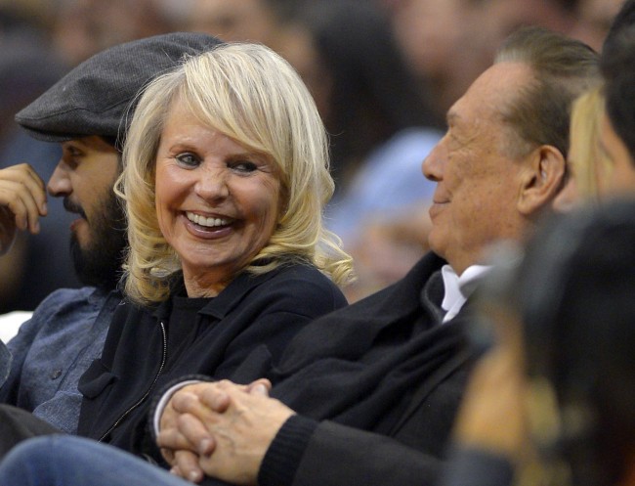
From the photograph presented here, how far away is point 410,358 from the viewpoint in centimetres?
445

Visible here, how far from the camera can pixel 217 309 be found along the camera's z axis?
5.37m

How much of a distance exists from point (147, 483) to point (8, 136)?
6366 mm

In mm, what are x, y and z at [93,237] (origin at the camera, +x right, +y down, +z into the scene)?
(-557, -15, 6230)

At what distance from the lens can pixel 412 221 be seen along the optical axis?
7.15m

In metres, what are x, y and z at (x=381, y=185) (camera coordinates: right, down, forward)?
(0.20, -0.18, 7.64)

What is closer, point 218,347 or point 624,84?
point 624,84

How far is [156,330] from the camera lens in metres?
5.67

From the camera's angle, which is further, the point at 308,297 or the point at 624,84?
the point at 308,297

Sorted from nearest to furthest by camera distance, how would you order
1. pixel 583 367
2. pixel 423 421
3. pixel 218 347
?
pixel 583 367 < pixel 423 421 < pixel 218 347

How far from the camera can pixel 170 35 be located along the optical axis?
20.9ft

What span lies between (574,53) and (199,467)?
107 centimetres

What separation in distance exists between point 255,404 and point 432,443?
1.14 ft

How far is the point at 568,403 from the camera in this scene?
239 cm

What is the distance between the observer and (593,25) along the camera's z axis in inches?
299

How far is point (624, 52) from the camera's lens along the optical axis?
3.67 metres

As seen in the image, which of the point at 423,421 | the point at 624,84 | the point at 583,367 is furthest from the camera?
the point at 423,421

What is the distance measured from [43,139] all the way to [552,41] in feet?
5.52

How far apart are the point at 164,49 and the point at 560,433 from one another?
3921 mm

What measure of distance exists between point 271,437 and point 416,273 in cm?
87

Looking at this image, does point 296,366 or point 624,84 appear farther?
point 296,366

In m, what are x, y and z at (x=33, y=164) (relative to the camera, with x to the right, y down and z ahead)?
(-0.97, -0.27, 8.58)

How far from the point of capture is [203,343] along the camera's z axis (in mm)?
5297
